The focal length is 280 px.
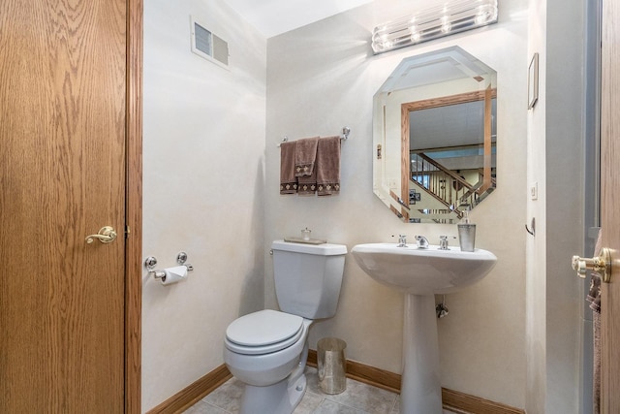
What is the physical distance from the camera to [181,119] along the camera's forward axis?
1482 millimetres

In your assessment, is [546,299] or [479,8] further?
[479,8]

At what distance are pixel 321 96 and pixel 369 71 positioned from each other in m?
0.34

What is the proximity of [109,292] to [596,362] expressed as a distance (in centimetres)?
158

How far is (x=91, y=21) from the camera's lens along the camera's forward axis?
3.67ft

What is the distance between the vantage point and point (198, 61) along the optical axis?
5.14ft

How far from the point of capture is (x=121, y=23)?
4.00 feet

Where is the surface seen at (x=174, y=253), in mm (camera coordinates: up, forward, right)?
(-239, 1447, -696)

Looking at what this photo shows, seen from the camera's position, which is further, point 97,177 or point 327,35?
point 327,35

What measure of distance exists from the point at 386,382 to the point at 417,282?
82 cm

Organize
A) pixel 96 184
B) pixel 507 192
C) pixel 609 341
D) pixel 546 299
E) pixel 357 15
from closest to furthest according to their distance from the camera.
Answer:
pixel 609 341 → pixel 546 299 → pixel 96 184 → pixel 507 192 → pixel 357 15

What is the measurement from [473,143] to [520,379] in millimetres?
1169

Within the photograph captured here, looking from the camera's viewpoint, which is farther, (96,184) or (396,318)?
(396,318)

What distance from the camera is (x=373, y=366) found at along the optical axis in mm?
1672

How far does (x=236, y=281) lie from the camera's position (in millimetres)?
1830

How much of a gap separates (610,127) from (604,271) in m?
0.25

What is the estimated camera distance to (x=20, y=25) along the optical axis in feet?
3.02

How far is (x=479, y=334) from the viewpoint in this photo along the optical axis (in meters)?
1.43

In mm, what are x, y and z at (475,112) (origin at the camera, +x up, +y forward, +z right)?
(484, 1447, 850)

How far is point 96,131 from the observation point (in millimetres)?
1128

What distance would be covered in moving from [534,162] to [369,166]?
2.57 ft

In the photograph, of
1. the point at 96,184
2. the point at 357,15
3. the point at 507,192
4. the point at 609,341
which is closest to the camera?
the point at 609,341

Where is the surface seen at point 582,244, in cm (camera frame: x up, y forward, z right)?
(-12, 88, 85)
